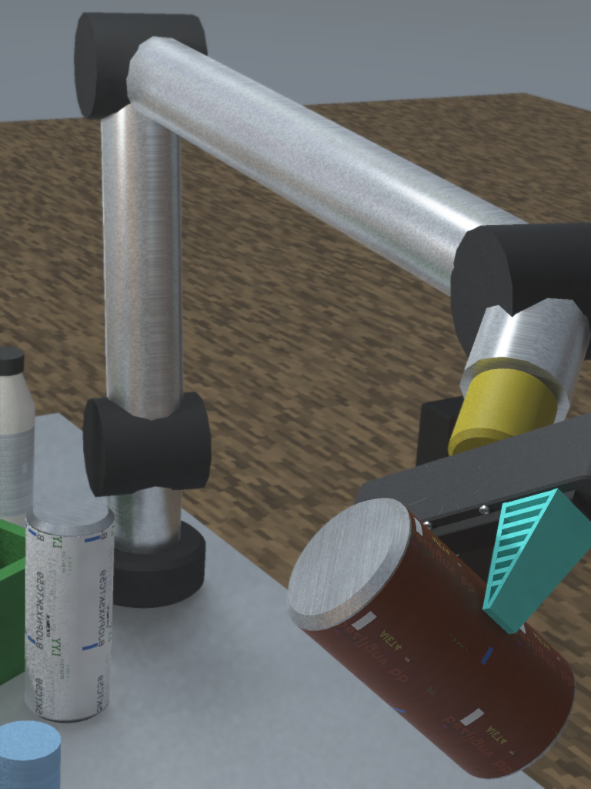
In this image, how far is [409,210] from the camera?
85.6 cm

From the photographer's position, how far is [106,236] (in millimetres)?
1102

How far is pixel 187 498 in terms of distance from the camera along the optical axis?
9.384ft

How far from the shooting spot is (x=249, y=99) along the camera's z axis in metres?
0.97

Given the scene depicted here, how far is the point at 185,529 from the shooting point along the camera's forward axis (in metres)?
1.18

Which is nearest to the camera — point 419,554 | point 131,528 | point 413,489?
point 419,554

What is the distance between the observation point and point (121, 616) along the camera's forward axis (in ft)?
3.70

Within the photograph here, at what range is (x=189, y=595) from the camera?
1.15 m

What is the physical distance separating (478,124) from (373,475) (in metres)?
3.62

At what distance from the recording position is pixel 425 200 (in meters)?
0.85

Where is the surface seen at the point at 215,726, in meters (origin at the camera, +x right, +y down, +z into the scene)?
(-0.050, 0.207, 1.003)

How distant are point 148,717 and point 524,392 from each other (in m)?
0.39

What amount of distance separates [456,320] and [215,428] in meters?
2.37

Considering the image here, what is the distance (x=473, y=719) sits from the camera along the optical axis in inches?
26.26

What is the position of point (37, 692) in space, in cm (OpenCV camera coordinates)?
(-15.9, 18.3, 99.0)

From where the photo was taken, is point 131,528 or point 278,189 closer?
point 278,189

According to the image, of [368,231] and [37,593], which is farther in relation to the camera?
[37,593]

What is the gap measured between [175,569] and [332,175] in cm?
35.4

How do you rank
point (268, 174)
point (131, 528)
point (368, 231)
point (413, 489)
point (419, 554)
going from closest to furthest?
point (419, 554), point (413, 489), point (368, 231), point (268, 174), point (131, 528)

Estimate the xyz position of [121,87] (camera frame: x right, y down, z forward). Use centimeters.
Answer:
(-11.4, -20.2, 106.1)

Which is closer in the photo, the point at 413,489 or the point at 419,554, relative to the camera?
the point at 419,554

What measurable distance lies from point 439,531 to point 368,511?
0.216ft

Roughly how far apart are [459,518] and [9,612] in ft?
1.33
